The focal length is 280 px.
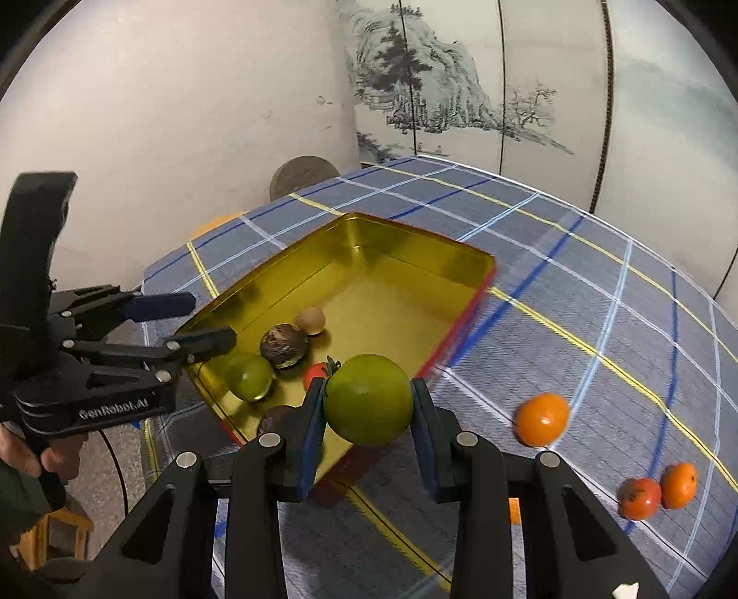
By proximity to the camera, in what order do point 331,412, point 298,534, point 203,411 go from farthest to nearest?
point 203,411, point 298,534, point 331,412

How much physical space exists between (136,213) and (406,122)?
151.3cm

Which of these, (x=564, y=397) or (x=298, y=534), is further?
(x=564, y=397)

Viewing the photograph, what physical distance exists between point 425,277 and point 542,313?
12.7 cm

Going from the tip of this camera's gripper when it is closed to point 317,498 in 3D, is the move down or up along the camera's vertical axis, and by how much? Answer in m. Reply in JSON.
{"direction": "down", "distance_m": 0.081}

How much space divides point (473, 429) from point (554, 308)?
15.8cm

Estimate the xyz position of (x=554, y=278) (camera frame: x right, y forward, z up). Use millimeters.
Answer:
(214, 271, 39)

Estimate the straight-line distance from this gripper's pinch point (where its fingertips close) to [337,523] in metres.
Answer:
0.094

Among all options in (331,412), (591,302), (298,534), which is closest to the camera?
(331,412)

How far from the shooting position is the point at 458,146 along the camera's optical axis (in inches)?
42.28

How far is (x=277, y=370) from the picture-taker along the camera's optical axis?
225 mm

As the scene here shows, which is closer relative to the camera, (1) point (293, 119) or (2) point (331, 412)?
(2) point (331, 412)

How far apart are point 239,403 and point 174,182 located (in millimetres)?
1523

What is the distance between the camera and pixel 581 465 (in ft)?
0.443

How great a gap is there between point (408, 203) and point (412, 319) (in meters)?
0.255

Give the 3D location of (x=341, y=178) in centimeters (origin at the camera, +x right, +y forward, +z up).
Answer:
(-5.4, 55.7, 28.9)

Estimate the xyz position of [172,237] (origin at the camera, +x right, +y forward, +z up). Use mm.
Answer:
(-1101, 1294, 430)

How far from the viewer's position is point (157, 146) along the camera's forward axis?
3.166 feet

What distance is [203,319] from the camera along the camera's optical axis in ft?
0.711

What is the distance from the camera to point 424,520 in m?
0.134

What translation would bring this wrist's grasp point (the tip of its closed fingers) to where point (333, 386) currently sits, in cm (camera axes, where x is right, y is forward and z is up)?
(-1.3, -2.7, 0.9)

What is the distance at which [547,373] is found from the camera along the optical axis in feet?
0.635

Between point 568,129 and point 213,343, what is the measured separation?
99.7cm

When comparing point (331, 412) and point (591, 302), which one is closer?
point (331, 412)

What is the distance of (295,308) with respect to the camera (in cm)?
27.6

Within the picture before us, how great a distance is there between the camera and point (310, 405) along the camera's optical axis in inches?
3.74

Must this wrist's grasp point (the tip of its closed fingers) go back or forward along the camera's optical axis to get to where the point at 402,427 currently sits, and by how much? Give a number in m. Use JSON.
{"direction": "back", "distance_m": 0.030}
